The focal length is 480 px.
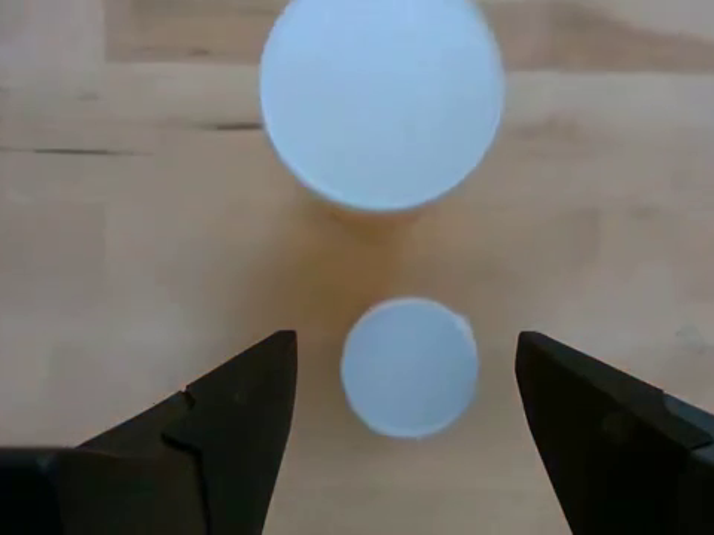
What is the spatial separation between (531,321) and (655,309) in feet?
0.14

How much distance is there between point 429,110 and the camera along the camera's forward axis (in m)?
0.09

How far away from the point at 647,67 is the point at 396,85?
114mm

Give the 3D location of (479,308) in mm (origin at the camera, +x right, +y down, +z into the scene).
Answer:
(39, 13, 153)

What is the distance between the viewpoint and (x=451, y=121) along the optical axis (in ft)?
0.28

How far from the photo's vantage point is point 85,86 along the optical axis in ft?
0.50

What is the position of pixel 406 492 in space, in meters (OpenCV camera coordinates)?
(0.016, 0.073, 0.154)

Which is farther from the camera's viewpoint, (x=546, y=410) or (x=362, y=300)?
(x=362, y=300)

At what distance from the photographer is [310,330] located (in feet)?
0.50

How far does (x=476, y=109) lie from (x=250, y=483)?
0.07 m

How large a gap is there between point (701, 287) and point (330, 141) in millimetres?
138

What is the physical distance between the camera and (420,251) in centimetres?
15.3

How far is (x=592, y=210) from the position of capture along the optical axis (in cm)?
15.3

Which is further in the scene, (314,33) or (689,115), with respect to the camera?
(689,115)

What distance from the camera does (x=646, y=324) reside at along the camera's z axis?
0.502ft

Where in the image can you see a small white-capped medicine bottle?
(411, 369)

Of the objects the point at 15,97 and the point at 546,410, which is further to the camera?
the point at 15,97

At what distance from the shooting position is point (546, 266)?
0.15m
